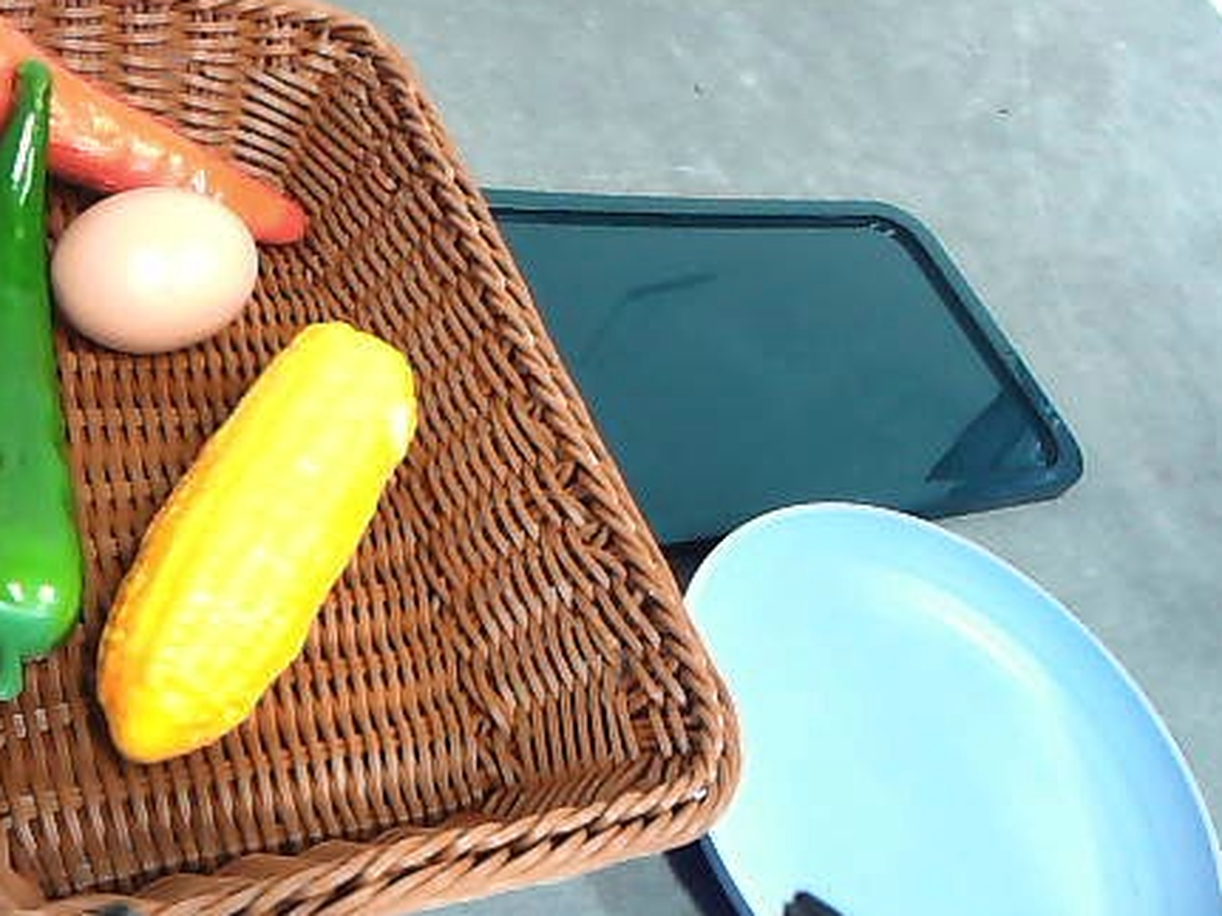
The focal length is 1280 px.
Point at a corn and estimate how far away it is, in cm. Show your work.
Location: (233, 574)
Endpoints: (167, 500), (326, 588)
Size in the image = √((326 − 167)² + (588 − 500)²) = 182 px
Real size ≈ 4.4 cm
Distance = focal length × real size / size in the image = 1280 × 4.4 / 182 = 30.9 cm
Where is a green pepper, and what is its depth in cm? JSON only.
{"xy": [7, 526], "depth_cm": 29.4}
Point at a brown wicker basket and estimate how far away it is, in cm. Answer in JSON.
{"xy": [497, 716], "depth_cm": 35.4}
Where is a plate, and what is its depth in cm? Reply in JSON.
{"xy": [965, 778], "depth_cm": 43.2}
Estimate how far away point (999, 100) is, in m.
0.742
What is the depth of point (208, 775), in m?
0.316
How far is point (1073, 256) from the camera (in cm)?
67.2
